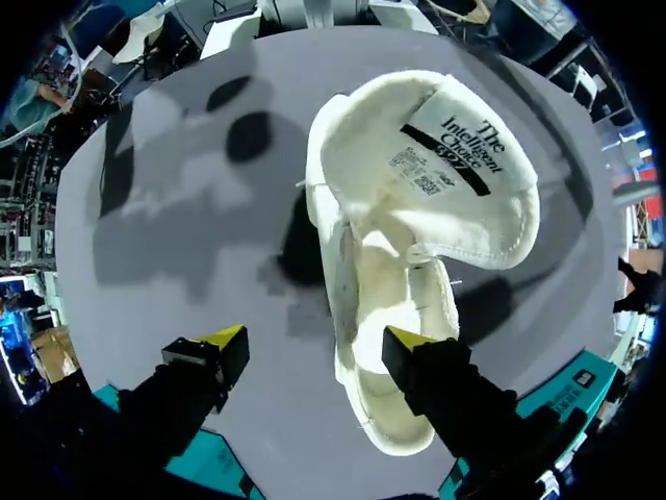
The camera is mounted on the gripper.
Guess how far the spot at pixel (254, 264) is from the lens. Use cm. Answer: 21
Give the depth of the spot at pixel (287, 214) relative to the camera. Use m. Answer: 0.21
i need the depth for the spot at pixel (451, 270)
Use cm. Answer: 20
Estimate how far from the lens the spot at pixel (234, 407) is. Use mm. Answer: 222
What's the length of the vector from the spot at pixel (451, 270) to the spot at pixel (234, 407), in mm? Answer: 318
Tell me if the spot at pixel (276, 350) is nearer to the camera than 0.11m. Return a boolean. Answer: False
